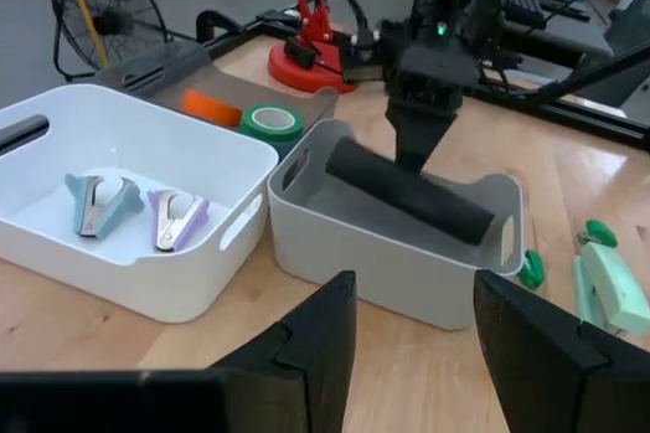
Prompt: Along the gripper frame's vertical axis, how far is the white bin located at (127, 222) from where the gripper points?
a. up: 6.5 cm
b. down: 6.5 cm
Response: b

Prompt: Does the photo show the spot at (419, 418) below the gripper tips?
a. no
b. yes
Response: b

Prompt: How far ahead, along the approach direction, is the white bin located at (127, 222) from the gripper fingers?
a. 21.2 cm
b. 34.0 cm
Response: a

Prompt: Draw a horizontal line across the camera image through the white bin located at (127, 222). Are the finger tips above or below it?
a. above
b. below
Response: b

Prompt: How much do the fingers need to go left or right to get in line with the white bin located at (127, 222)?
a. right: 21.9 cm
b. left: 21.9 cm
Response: b

